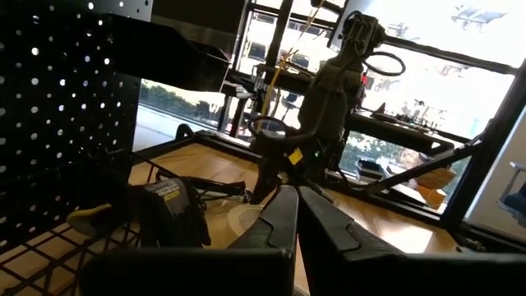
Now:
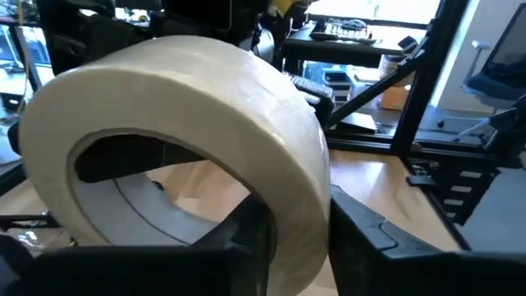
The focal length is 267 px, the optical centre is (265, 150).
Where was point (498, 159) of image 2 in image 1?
out of view
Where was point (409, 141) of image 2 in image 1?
[458, 220]
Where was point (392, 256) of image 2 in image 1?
on the gripper
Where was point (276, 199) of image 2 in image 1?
moved
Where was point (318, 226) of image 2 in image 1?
moved
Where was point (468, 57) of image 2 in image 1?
[505, 175]
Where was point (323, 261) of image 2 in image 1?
moved
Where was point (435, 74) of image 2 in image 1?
[487, 165]
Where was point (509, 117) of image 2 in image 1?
out of view
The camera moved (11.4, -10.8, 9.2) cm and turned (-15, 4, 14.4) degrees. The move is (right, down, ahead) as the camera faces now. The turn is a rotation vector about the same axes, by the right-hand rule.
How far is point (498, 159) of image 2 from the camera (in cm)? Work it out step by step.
Match in image 1: out of view, so can't triangulate
Depth by eye ≈ 60.4 cm
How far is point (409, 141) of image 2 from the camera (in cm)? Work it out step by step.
Match in image 1: (458, 220)
Lens distortion: small
Without the rotation = (458, 220) rotated by (15, -4, -14.4) degrees = (431, 103)
Disparity in y = 103 - 141 = -38 px
Pixels from centre = 103 - 150 = -47 px
Depth = (focal length · move down - pixels from centre · move ahead) / disparity = (267 · (-10.8) - (-47) · 9.2) / (-38) = (-2883.6 - (-432.4)) / (-38) = -2451.2 / (-38) = 64.5 cm
